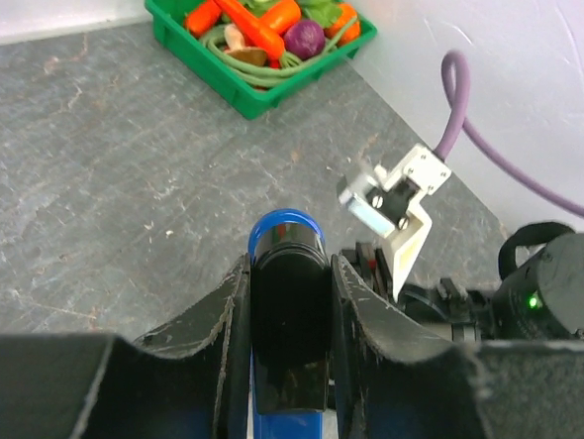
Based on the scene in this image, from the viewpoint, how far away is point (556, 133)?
2.001 feet

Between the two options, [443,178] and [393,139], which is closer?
[443,178]

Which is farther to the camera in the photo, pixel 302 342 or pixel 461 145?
pixel 461 145

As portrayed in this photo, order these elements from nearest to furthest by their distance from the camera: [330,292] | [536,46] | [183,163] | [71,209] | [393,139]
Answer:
[330,292] → [71,209] → [183,163] → [536,46] → [393,139]

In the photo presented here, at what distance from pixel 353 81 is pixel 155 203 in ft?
1.53

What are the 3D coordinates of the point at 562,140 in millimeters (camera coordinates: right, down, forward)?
(436, -127, 607)

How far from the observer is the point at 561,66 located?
568mm

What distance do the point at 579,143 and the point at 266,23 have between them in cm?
53.5

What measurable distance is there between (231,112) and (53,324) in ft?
1.22

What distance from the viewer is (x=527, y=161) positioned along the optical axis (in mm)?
659

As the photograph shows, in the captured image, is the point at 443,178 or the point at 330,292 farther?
the point at 443,178

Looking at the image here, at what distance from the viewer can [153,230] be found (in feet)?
1.53

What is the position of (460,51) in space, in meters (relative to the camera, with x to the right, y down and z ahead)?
(0.293, -0.292, 0.658)

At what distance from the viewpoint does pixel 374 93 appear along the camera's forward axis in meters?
0.75

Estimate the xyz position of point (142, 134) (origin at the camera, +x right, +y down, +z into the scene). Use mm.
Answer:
(-203, -115, 526)

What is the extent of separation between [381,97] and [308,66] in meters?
0.23

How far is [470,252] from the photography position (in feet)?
2.06

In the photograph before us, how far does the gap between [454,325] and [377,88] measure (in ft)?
2.16

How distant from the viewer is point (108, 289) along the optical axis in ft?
1.36

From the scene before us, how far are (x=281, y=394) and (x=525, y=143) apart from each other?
678 mm

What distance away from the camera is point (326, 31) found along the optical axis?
0.72 meters

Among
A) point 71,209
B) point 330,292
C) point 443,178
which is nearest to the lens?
point 330,292

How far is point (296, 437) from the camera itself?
151 millimetres
